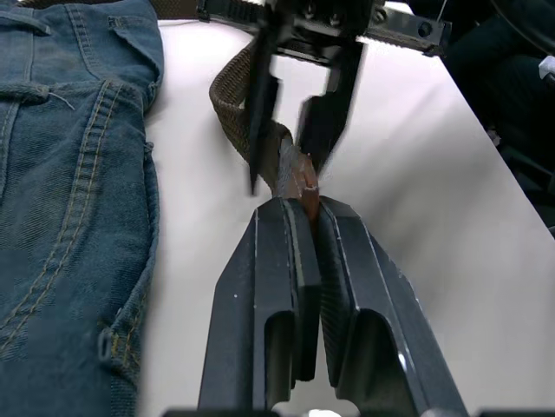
Which of these is closer to the viewer: point (173, 321) or point (349, 380)?
a) point (349, 380)
b) point (173, 321)
a
Camera distance of point (190, 155)?
a) 23 cm
b) 37 cm
a
Measured from the camera, is point (157, 348) farther than point (381, 218)?
a) No
b) Yes
a
